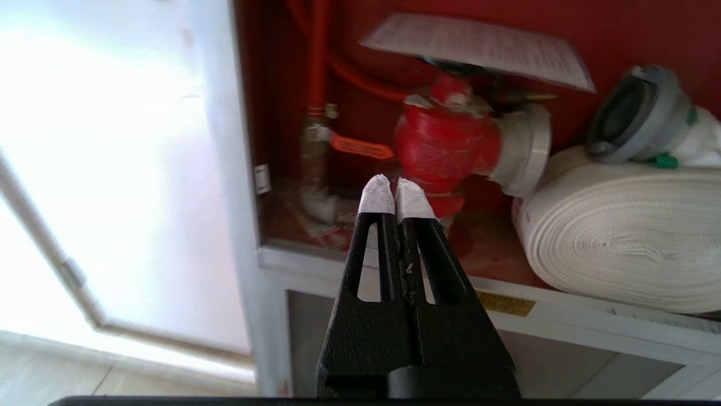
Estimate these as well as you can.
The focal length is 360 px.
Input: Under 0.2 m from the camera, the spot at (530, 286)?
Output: nope
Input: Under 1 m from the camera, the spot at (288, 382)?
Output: yep
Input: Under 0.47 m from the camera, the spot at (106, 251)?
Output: nope
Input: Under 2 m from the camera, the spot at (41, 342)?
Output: yep
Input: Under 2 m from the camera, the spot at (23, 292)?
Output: yep
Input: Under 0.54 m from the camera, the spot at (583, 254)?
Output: yep
